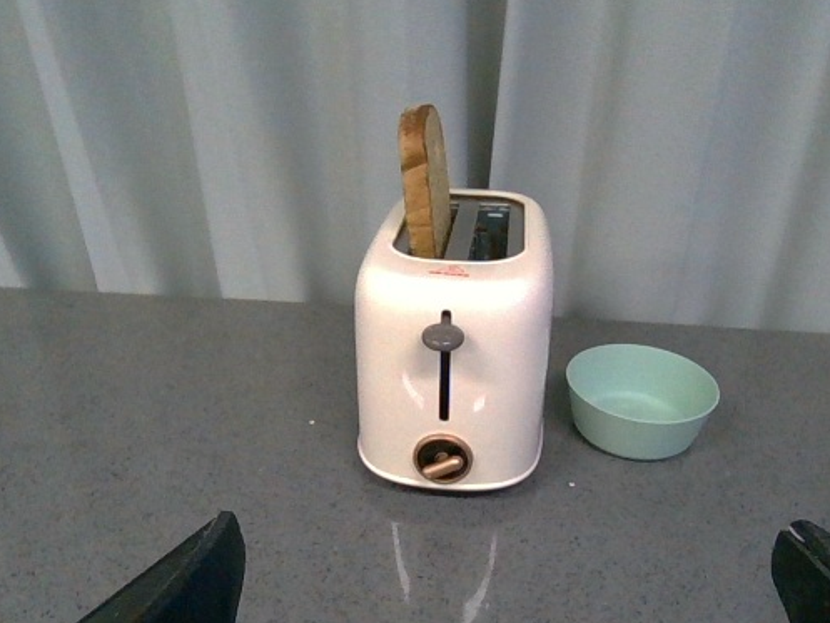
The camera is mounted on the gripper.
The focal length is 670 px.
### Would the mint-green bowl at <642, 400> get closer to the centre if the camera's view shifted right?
yes

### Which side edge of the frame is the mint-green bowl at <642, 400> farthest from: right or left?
left

